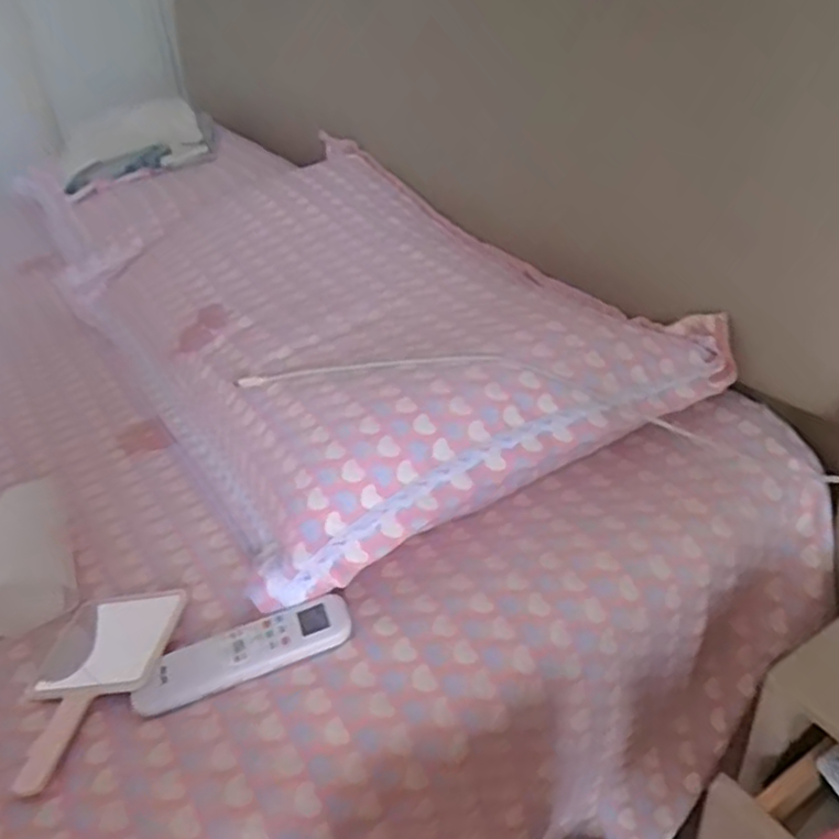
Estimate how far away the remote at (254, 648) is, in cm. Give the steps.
Endpoints: (130, 698), (349, 613)
Physical span ≈ 15.7 cm
Span in the image = √((349 - 130)² + (698 - 613)²) = 235 px
Focal length ≈ 750 px
Depth = focal length · physical span / span in the image = 750 · 15.7 / 235 = 50.1 cm
